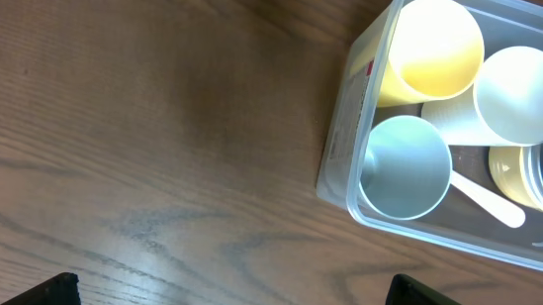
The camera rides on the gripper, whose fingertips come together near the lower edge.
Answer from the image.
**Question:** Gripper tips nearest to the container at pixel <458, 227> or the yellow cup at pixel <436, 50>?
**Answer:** Nearer: the yellow cup

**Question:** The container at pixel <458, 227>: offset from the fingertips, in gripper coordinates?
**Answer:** Right by 0.240 m, down by 0.121 m, forward by 0.206 m

